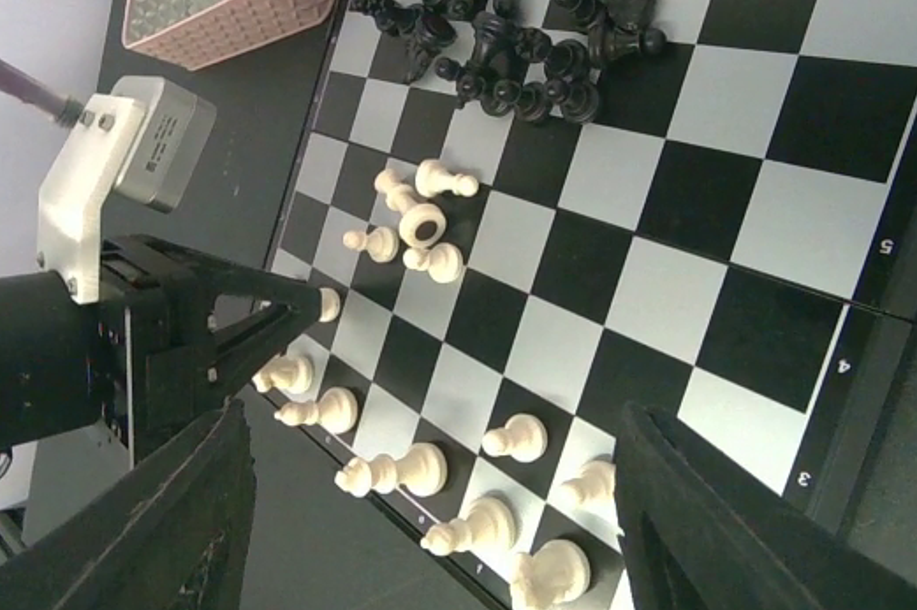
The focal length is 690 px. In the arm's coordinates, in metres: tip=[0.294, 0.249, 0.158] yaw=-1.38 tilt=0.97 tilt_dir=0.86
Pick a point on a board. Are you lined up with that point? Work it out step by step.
Board: at (711, 255)
Spot straight below the gripper: (758, 411)
Gap right in the picture ≈ -0.008 m
Gap up in the picture ≈ 0.045 m
Picture right, in the arm's axes = (cos(yaw), sin(yaw)) = (cos(-1.38), sin(-1.38)) = (0.190, -0.982)
Picture up, in the arm's axes = (-sin(yaw), cos(yaw)) = (0.982, 0.190)
Move = gap right · picture right + gap up · picture up = -0.008 · (0.190, -0.982) + 0.045 · (0.982, 0.190) = (0.043, 0.016) m
Goal = tip + move = (0.294, 0.249) + (0.043, 0.016) = (0.337, 0.265) m
Distance to move = √(0.043² + 0.016²) = 0.046 m
Lined up (within 0.02 m)? 0.046 ≥ 0.02, so no
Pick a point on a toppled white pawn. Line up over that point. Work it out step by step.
Toppled white pawn: at (551, 577)
Spot straight below the gripper: (758, 411)
Gap right in the picture ≈ -0.060 m
Gap up in the picture ≈ -0.049 m
Picture right, in the arm's axes = (cos(yaw), sin(yaw)) = (cos(-1.38), sin(-1.38)) = (0.190, -0.982)
Picture up, in the arm's axes = (-sin(yaw), cos(yaw)) = (0.982, 0.190)
Move = gap right · picture right + gap up · picture up = -0.060 · (0.190, -0.982) + (-0.049) · (0.982, 0.190) = (-0.060, 0.050) m
Goal = tip + move = (0.294, 0.249) + (-0.060, 0.050) = (0.234, 0.299) m
Distance to move = √((-0.060)² + 0.050²) = 0.078 m
Lined up before the move (within 0.02 m)? 0.078 ≥ 0.02, so no
